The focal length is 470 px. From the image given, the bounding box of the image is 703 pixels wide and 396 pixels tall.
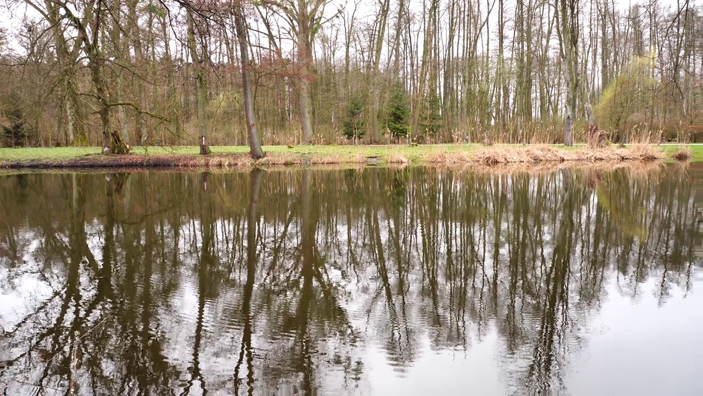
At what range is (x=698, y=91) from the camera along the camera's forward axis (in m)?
8.80

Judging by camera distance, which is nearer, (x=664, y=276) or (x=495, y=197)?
(x=664, y=276)

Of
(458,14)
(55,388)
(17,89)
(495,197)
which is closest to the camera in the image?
(55,388)

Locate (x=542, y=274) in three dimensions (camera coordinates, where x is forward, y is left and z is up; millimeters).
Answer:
(4961, -2003, -804)

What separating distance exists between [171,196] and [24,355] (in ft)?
26.3

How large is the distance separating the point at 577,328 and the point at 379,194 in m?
7.32

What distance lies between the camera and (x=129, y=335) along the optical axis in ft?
11.6

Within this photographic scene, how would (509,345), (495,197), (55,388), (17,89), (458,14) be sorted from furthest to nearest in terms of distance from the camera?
(458,14) > (17,89) > (495,197) > (509,345) > (55,388)

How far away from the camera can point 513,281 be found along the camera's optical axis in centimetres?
477

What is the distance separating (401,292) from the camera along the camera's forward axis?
452cm

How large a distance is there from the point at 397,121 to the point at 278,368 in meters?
24.3

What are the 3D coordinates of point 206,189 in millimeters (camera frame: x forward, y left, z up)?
(12172, 3727, 219)

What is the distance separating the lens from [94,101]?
17.2m

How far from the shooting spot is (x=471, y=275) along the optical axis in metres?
5.01

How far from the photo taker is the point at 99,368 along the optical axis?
10.00 ft

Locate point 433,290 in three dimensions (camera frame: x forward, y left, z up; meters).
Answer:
(4.56, -0.79, -0.89)

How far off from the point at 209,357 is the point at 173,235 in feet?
13.5

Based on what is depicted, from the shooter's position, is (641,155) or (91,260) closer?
(91,260)

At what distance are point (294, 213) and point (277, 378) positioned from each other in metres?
5.84

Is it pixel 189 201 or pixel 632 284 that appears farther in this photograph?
pixel 189 201

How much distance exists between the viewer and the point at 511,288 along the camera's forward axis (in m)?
4.57

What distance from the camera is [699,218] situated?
7.71m

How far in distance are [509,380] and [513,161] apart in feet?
56.1
